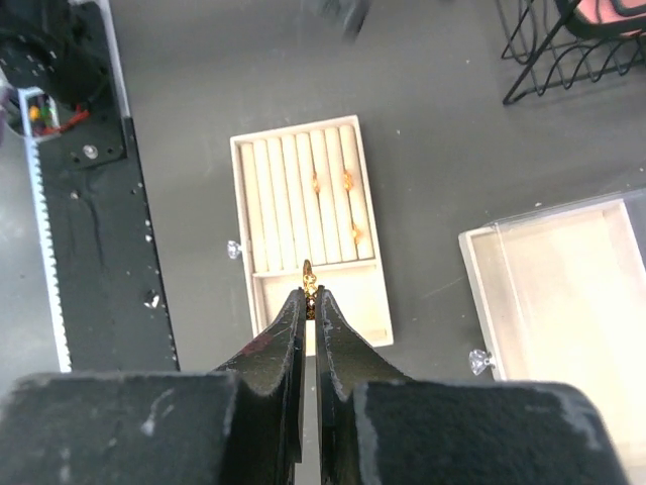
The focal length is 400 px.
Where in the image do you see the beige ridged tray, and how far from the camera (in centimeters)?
(264,293), 41.0 centimeters

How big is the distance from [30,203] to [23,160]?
54 mm

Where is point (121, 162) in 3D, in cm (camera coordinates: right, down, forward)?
(-22.7, -9.4, 44.2)

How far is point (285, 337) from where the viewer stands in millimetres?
96

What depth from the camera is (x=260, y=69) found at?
1.446 feet

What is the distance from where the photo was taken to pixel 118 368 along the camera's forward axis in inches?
16.49

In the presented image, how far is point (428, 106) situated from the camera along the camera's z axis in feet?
1.373

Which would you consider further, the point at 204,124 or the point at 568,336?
the point at 204,124

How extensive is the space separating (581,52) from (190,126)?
1.388 ft

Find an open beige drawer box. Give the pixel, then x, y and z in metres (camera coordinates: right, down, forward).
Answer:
(565,303), at (0.214, 0.051, 0.346)

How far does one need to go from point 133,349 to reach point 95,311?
6.0 cm

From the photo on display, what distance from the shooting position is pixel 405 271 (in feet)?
1.325

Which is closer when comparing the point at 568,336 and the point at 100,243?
the point at 568,336

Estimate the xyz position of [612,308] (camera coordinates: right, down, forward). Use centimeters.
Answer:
(25.2, 5.5, 34.1)

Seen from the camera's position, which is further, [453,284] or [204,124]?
[204,124]

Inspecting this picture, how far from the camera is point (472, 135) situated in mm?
411

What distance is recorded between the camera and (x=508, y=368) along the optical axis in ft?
1.106

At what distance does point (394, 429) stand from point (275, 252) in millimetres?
376

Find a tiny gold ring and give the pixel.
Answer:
(309, 273)

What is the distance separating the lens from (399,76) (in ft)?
1.394
